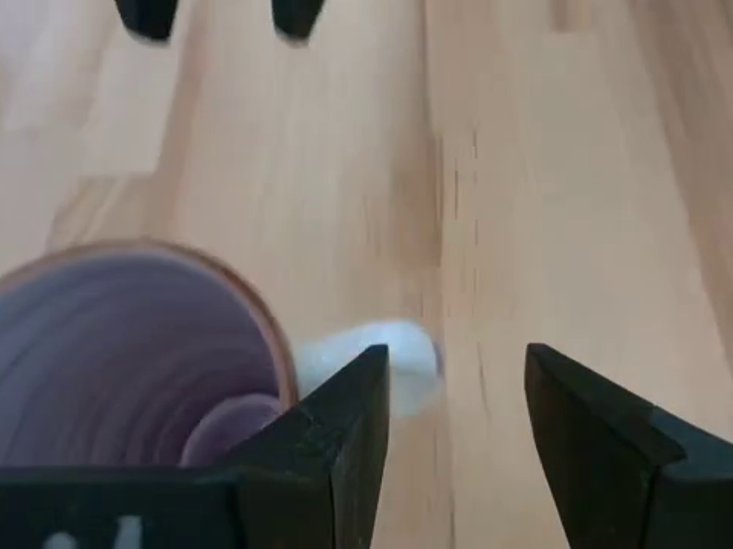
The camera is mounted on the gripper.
The lateral move that lines the hand up with the lavender mug at <116, 363> is 9.2 cm to the left.
The forward offset of the lavender mug at <116, 363> from the gripper's fingertips along the approach axis is 2.1 cm.
